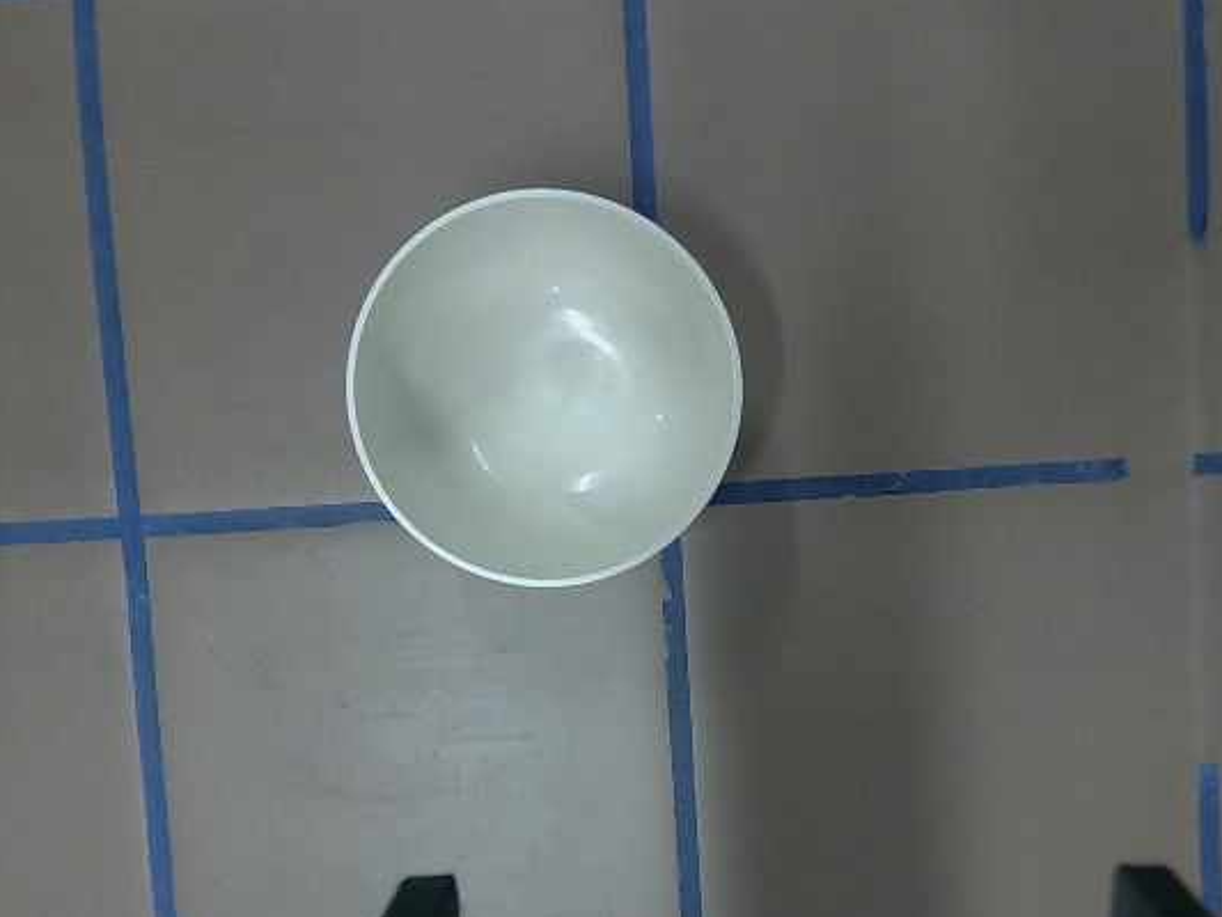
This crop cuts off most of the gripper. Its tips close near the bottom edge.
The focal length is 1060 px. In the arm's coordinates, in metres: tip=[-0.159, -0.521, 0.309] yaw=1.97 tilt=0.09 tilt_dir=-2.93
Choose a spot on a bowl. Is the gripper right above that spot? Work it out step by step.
Bowl: at (544, 363)
Where the gripper would land: (719, 618)
Error right in the picture ≈ -0.075 m
Error up in the picture ≈ 0.115 m
Picture right, in the arm's axes = (cos(yaw), sin(yaw)) = (cos(1.97), sin(1.97)) = (-0.389, 0.921)
Picture up, in the arm's axes = (-sin(yaw), cos(yaw)) = (-0.921, -0.389)
Move = error right × picture right + error up × picture up = -0.075 × (-0.389, 0.921) + 0.115 × (-0.921, -0.389) = (-0.077, -0.114) m
Goal = tip + move = (-0.159, -0.521) + (-0.077, -0.114) = (-0.236, -0.635) m
Distance to move = √((-0.077)² + (-0.114)²) = 0.138 m
Lined up (within 0.02 m)? 0.138 ≥ 0.02, so no
